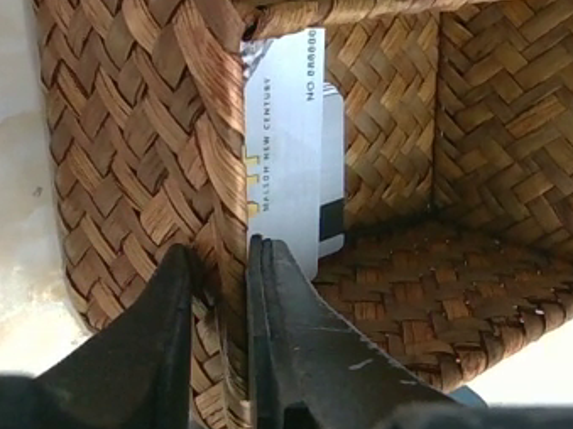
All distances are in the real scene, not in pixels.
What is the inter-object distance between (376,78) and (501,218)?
0.225 ft

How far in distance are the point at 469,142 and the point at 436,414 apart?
0.791ft

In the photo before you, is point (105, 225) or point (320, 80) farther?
point (320, 80)

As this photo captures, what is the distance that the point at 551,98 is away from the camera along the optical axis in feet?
0.79

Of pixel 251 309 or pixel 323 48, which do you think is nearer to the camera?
pixel 251 309

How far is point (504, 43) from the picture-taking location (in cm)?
24.8

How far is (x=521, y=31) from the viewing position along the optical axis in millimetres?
243

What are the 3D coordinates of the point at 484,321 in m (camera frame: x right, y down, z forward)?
(0.057, 0.031, 0.220)

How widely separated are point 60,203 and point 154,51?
68mm

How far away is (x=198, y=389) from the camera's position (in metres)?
0.15

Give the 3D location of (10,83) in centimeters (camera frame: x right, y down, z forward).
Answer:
(-6.6, -3.1, 16.9)

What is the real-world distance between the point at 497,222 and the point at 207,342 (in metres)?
0.15

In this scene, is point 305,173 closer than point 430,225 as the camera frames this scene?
Yes

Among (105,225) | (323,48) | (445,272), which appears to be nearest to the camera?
(105,225)

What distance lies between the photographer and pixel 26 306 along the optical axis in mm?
188

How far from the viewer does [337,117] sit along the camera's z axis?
0.23 metres

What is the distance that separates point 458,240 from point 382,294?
0.05 meters

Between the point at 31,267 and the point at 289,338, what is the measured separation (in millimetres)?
111

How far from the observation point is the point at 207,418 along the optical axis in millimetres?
160

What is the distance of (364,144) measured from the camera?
256 millimetres

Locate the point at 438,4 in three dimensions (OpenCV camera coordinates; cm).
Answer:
(3.2, -4.5, 15.4)

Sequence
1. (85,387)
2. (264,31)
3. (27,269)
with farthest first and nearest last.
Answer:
(27,269) > (264,31) > (85,387)

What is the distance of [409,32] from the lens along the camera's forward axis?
0.832 ft
